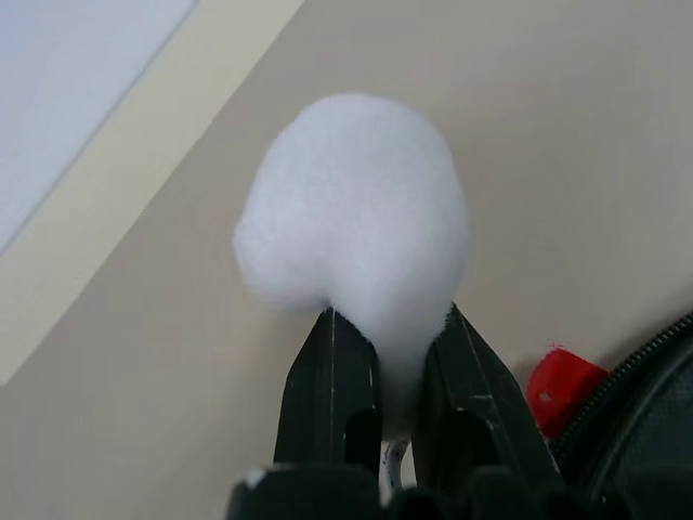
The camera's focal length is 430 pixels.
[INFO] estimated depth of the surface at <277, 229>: 2.9 inches
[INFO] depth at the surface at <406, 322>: 2.6 inches
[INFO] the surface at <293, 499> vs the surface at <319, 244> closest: the surface at <293, 499>
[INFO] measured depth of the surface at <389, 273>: 2.6 inches
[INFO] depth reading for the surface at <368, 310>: 2.6 inches
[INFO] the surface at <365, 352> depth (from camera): 2.6 inches
